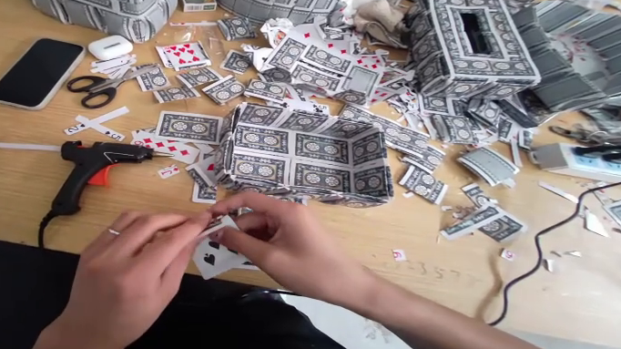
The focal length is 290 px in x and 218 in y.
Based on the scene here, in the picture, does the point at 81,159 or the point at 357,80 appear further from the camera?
the point at 357,80

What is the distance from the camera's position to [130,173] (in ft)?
0.981

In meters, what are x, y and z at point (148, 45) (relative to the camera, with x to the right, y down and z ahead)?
(-0.237, -0.261, 0.354)

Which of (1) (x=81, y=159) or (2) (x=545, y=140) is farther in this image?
(2) (x=545, y=140)

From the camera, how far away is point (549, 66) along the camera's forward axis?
0.552 metres

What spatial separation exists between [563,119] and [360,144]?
403 millimetres

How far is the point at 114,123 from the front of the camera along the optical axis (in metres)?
0.305

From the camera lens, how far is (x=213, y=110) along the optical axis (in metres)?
0.371

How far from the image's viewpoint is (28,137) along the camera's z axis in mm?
252

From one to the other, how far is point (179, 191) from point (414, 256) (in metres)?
0.298

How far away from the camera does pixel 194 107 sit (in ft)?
1.190

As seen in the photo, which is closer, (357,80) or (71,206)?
(71,206)

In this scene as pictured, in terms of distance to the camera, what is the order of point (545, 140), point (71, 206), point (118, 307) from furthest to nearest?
point (545, 140) → point (71, 206) → point (118, 307)

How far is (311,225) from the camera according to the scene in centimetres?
26.0

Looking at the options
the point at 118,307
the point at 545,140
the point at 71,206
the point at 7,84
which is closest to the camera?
the point at 118,307

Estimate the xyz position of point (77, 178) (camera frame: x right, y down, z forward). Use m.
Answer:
(-0.243, 0.014, 0.254)

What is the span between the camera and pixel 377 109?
498 millimetres

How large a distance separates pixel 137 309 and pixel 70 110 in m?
0.305

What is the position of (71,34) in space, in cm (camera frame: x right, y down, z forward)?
(-34.1, -27.1, 30.0)

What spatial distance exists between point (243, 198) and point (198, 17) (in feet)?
1.421

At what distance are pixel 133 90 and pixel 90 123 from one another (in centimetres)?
8.6

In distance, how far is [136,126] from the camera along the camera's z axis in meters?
0.317

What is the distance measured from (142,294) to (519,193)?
0.537 m
